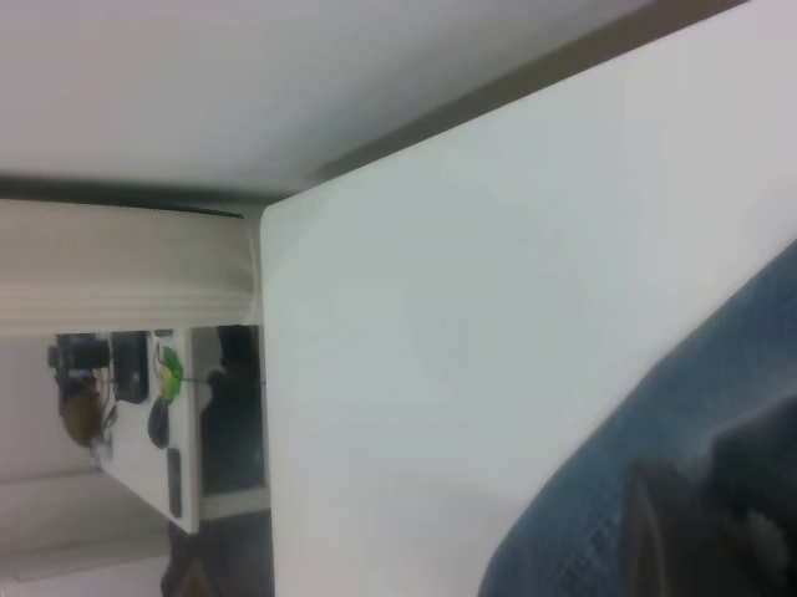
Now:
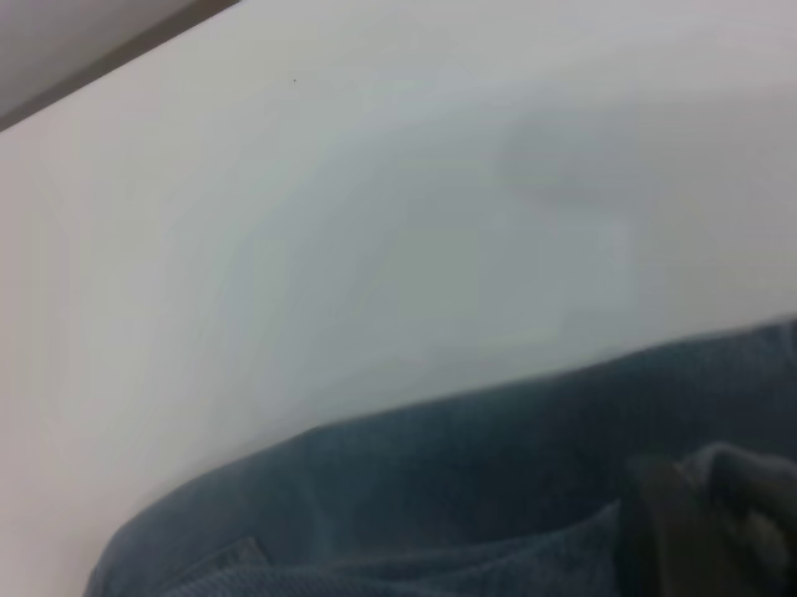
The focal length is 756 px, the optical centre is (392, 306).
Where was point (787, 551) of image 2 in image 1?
on the gripper
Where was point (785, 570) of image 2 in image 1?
on the gripper
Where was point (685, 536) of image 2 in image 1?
on the gripper
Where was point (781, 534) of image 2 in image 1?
on the gripper
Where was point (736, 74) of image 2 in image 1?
out of view
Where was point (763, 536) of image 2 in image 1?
on the gripper
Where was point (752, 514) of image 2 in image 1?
on the gripper
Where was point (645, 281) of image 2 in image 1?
out of view
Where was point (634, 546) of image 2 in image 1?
on the gripper
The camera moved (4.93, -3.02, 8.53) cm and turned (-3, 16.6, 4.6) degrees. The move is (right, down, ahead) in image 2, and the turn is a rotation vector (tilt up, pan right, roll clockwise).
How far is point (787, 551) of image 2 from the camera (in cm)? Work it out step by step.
Same point in image 1: it moves with the camera, so can't triangulate
Depth: about 10.3 cm
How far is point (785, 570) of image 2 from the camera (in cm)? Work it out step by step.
Same point in image 1: it moves with the camera, so can't triangulate
Depth: about 10.4 cm
